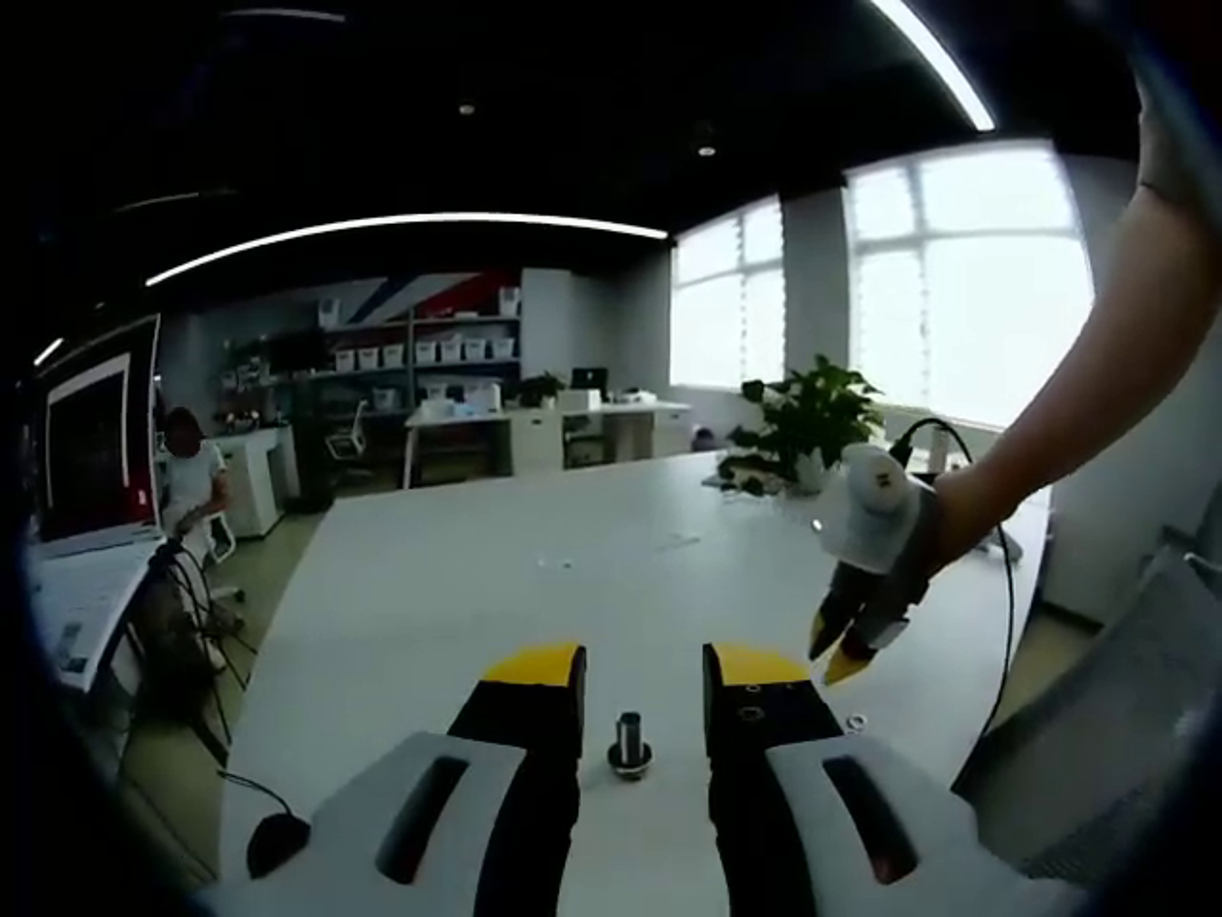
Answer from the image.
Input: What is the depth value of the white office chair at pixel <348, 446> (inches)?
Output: About 162.0 inches
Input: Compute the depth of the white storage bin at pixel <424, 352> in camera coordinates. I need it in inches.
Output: About 209.0 inches
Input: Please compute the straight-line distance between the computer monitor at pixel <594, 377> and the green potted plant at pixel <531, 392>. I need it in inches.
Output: About 29.6 inches
